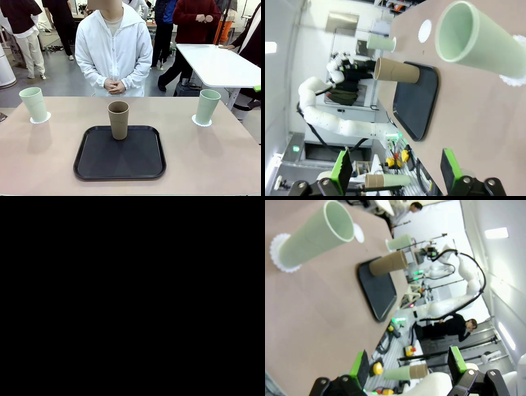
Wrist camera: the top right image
What's the spatial distance between the spot at [363, 15] and the free coaster seen at [425, 31]? Report lengths in cm. Digits only.
Answer:
391
Nearer to camera: the free coaster seen at [425, 31], or the spot at [275, 135]?
Answer:
free coaster seen at [425, 31]
The spot at [447, 49] or the spot at [491, 157], farther from camera?
Answer:
spot at [491, 157]
Need depth of the spot at [428, 34] from the camera. Report lengths in cm. Digits only.
Answer:
60
Please determine whether the spot at [428, 146] is closer to the camera than the spot at [423, 26].
Answer:
yes
Let me know the depth of the spot at [363, 15]. Report lengths in cm. Digits only.
Answer:
394
Could you tell me how far apart the spot at [491, 157] and the spot at [423, 26] really are? Report lengths in cm. Digits only.
Answer:
55
